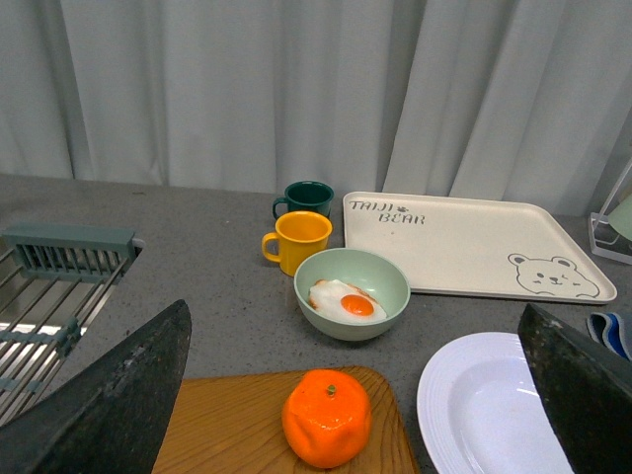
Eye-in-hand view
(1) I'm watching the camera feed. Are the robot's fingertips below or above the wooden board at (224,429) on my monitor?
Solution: above
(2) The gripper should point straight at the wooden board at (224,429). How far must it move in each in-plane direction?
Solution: left by 90 mm, down by 249 mm
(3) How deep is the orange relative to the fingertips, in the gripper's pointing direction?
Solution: 118 mm
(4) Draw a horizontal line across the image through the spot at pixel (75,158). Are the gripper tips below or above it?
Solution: below
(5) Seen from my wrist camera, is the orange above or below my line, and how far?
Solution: down by 203 mm
